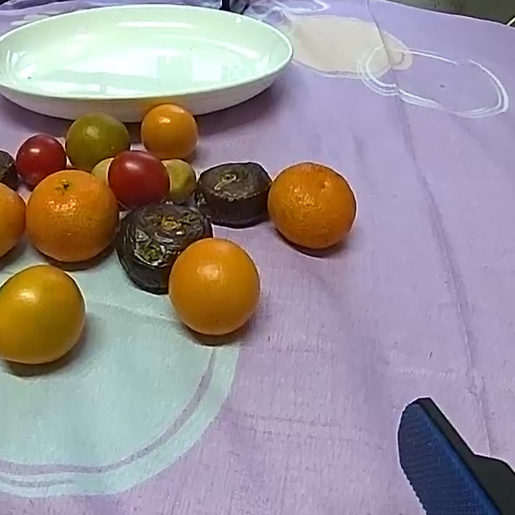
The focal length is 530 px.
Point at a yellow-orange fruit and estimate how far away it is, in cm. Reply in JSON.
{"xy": [32, 314], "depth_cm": 18.7}
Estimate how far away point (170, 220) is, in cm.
24.0
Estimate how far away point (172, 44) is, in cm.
47.6
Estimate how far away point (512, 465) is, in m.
0.162
